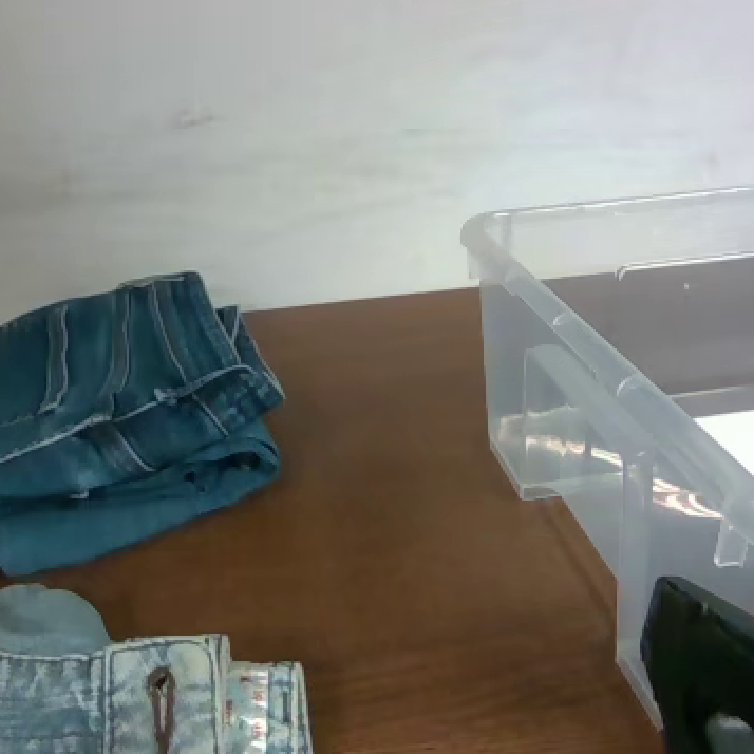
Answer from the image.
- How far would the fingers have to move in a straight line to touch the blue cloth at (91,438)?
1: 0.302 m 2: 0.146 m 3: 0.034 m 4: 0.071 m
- 1
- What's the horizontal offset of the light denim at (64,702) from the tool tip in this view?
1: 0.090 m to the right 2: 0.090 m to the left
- 2
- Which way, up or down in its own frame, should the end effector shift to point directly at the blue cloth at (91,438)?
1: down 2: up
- 1
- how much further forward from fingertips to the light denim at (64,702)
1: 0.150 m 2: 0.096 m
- 2
